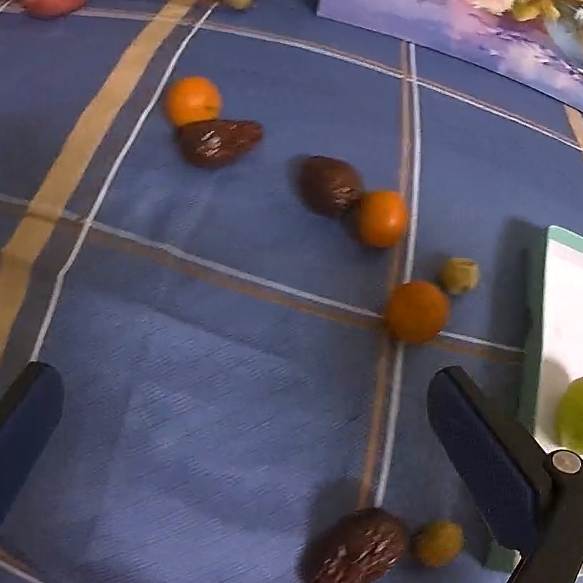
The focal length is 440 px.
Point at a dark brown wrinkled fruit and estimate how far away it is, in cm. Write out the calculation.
Position in the image: (212, 144)
Edge pixels: (179, 147), (261, 138)
Span in the image = √((261 − 179)² + (147 − 138)²) = 82 px
True span ≈ 5.5 cm
Depth = focal length × true span / span in the image = 440 × 5.5 / 82 = 29.5 cm
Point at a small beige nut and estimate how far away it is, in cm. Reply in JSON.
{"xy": [458, 274], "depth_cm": 24.4}
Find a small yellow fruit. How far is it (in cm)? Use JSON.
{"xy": [438, 545], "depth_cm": 16.4}
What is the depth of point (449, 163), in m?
0.31
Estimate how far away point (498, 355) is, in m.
0.24
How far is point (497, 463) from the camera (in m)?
0.07
